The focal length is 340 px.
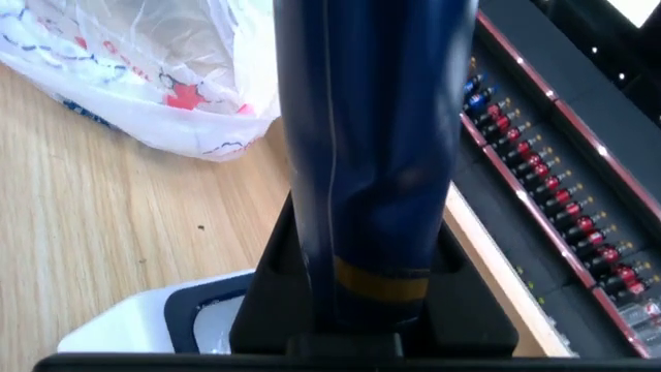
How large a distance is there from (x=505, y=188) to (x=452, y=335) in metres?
1.997

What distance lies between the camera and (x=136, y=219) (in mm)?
245

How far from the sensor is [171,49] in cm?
41.8

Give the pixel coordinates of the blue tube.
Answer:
[373,155]

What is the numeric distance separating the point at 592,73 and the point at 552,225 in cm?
88.9

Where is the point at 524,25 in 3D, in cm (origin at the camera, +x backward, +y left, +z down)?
(-201.4, -119.4, -97.4)

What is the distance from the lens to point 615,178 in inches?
63.71

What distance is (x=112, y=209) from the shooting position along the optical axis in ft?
0.769

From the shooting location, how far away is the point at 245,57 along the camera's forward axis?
1.273 feet

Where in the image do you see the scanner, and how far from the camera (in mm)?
(177, 316), 155 mm

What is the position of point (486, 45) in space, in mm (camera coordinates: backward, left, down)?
(-2051, -983, -861)

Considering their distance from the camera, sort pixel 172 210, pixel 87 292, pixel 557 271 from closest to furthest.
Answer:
pixel 87 292 → pixel 172 210 → pixel 557 271

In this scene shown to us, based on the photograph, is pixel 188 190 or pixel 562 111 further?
pixel 562 111

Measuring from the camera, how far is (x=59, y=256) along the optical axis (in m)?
0.192

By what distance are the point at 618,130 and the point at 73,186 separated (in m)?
2.267

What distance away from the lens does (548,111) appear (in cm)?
181.8

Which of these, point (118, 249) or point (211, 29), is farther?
point (211, 29)

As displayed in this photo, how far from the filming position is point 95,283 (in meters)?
0.198

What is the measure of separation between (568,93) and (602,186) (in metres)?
0.545
